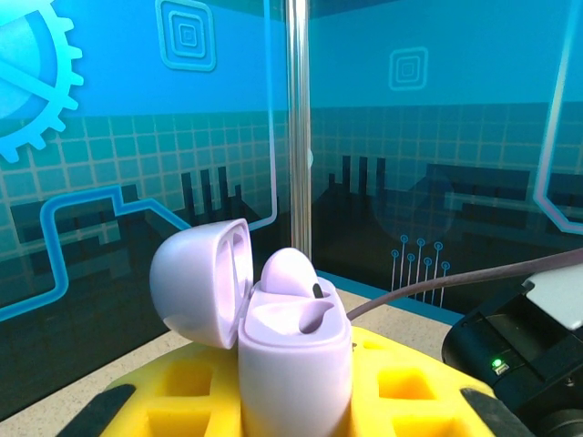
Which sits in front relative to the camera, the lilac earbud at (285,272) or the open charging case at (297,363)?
open charging case
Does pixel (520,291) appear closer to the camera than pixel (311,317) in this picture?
No
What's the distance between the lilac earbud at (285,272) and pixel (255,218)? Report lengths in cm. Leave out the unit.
75
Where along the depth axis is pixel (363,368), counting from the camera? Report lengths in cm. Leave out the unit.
7
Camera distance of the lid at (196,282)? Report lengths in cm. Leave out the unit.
6
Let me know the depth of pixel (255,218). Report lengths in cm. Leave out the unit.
82
